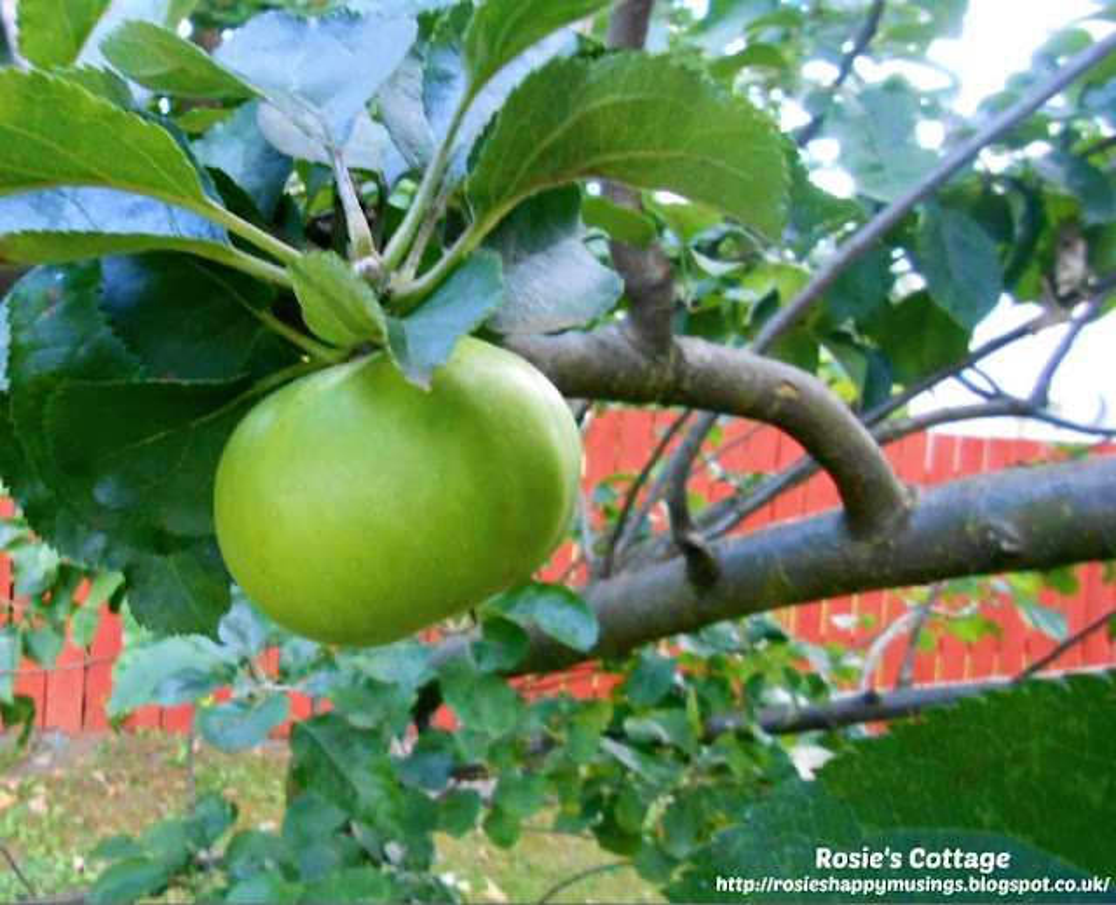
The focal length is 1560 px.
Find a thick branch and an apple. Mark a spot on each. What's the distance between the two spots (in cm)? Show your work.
Thick branch: at (733, 396), depth ≈ 45.8 cm
Apple: at (396, 492), depth ≈ 33.2 cm
Difference across the image ≈ 8.9 cm
Depth difference = 45.8 − 33.2 = 12.6 cm
Distance = √(difference across the image² + depth difference²) = √(8.9² + 12.6²) = 15.4 cm
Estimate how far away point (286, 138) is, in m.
0.363
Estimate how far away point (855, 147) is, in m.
0.651
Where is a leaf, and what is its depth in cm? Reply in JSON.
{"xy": [632, 140], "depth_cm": 32.7}
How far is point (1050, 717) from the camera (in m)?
0.309
